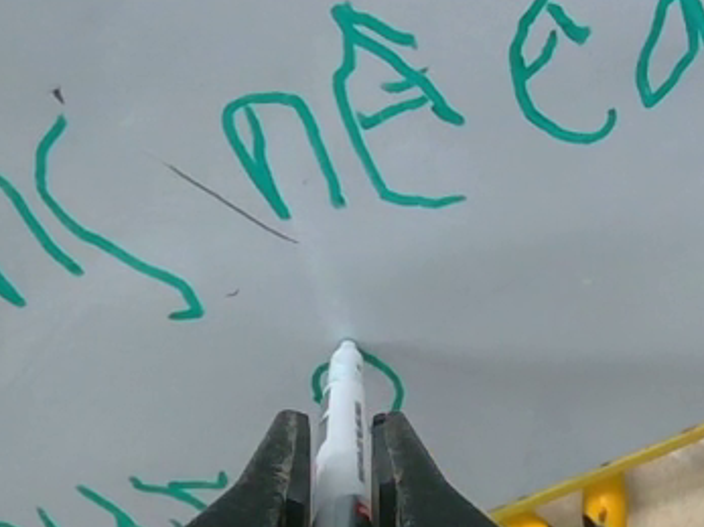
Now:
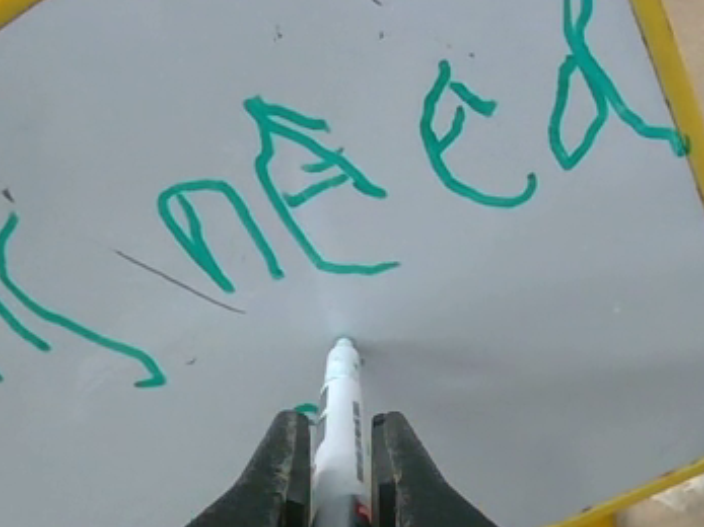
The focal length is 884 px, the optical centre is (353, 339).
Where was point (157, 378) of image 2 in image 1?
[194, 310]
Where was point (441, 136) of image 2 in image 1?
[529, 62]
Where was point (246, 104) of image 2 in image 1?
[334, 11]
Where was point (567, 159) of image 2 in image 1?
[650, 95]
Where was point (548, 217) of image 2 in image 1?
[621, 158]
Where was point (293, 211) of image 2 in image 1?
[365, 134]
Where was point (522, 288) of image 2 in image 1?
[580, 228]
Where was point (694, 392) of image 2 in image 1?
out of view
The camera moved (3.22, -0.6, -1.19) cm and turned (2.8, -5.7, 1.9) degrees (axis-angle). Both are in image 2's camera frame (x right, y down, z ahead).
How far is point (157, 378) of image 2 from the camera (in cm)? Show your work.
Same point in image 1: (194, 310)
Lens distortion: small
Corrected for the turn = (194, 310) rotated by (-2.8, 5.7, -1.9) degrees = (283, 357)
Parallax in x = 283 - 157 = 126 px
Pixels from centre = 283 - 353 = -70 px
Depth = (focal length · move right - pixels from centre · move ahead) / parallax = (884 · 3.22 - (-70) · (-1.19)) / 126 = (2846.48 - 83.3) / 126 = 2763.18 / 126 = 21.9 cm
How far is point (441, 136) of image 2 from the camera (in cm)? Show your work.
Same point in image 1: (529, 62)
Lens distortion: small
Corrected for the turn = (529, 62) rotated by (-2.8, 5.7, -1.9) degrees = (611, 95)
Parallax in x = 611 - 441 = 170 px
Pixels from centre = 611 - 353 = 258 px
Depth = (focal length · move right - pixels from centre · move ahead) / parallax = (884 · 3.22 - 258 · (-1.19)) / 170 = (2846.48 - (-307.02)) / 170 = 3153.5 / 170 = 18.6 cm
